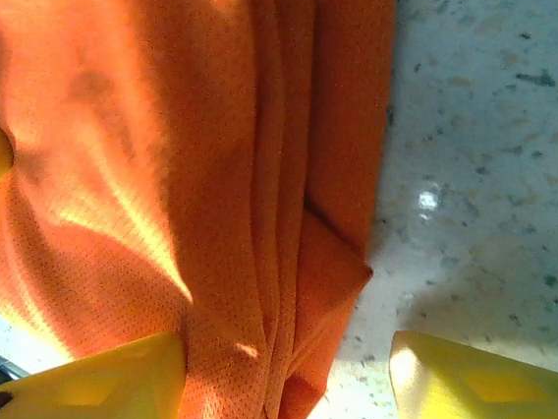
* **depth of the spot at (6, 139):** 111 mm
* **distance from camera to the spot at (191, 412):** 88 mm
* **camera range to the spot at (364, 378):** 109 mm
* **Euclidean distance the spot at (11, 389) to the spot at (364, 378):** 85 mm
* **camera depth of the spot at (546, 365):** 79 mm
